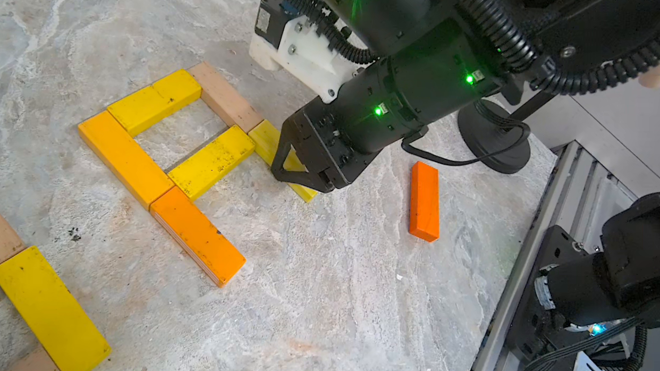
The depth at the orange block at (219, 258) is 28.9 cm.
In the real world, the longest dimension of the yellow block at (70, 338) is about 9.0 cm.
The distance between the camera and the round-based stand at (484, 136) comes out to 49.7 cm.
